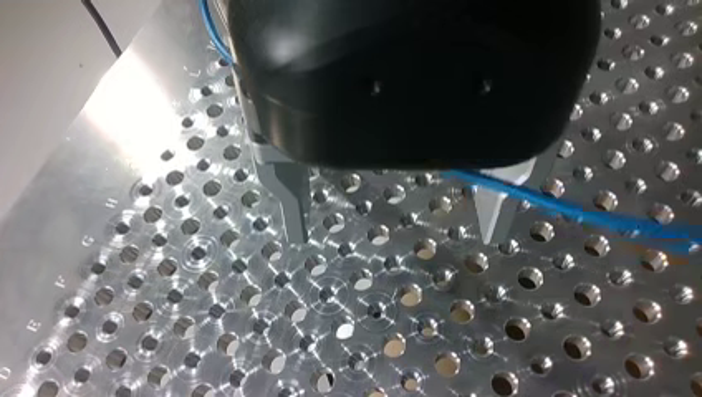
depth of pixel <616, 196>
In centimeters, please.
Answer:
19.8 cm
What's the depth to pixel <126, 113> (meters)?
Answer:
0.256 m
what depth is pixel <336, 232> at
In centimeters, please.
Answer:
20.9 cm
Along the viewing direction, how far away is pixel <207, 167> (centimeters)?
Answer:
23.4 cm
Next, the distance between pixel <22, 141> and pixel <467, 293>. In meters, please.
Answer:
1.316 m
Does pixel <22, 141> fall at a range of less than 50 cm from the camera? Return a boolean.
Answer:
False
